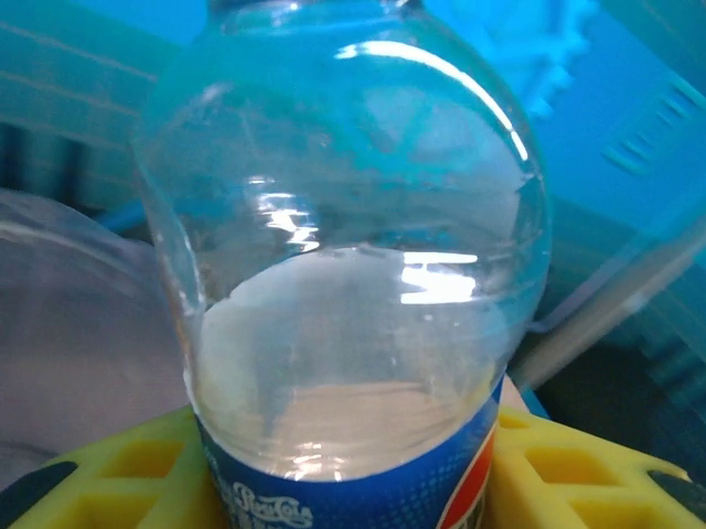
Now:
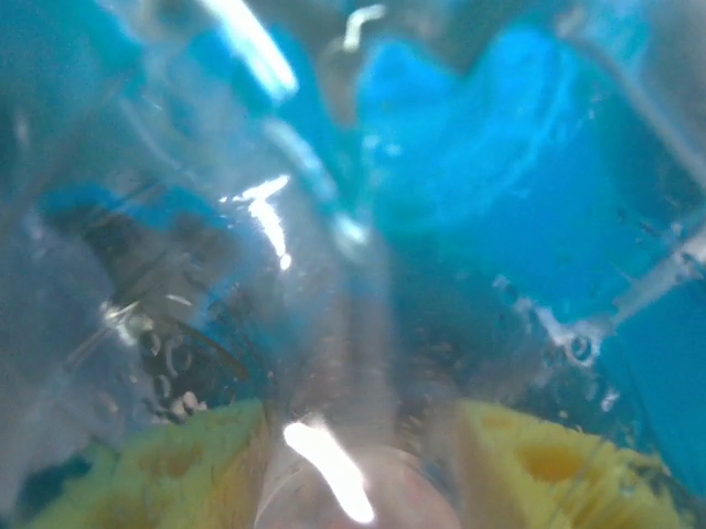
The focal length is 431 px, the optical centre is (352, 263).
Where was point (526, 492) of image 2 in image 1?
on the gripper
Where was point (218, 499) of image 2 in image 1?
on the gripper
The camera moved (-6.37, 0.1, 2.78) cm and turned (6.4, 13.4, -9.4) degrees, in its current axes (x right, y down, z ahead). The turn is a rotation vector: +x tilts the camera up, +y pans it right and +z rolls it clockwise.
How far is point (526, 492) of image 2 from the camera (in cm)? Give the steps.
In image 1: it moves with the camera, so can't triangulate
Estimated depth ≈ 5.7 cm
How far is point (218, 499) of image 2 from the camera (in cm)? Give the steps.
In image 1: it moves with the camera, so can't triangulate
Estimated depth ≈ 5.6 cm
